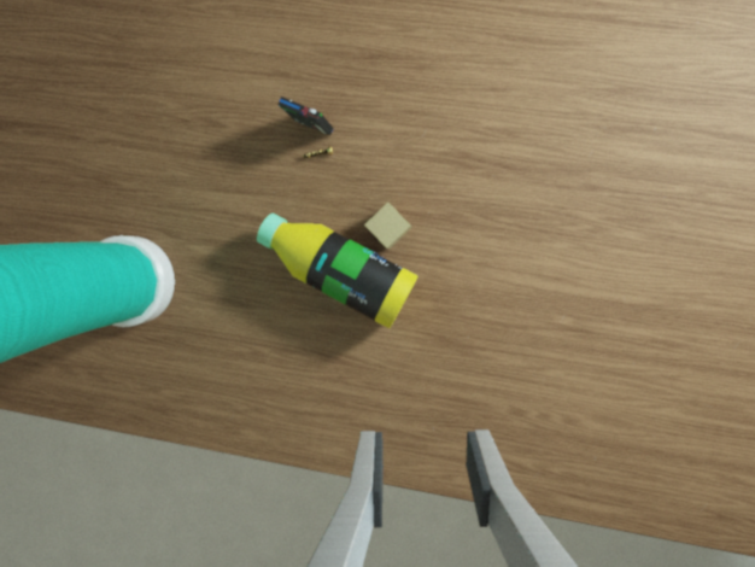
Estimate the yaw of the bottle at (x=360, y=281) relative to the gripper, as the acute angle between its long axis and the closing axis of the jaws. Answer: 29°
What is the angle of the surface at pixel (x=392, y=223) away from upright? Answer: 90°
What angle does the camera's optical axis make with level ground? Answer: 82°
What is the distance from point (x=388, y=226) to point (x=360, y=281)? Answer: 0.059 meters
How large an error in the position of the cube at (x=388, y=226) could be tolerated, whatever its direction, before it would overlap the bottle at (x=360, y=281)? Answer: 0.009 meters
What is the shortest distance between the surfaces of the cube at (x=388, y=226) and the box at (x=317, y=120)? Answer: 0.088 meters
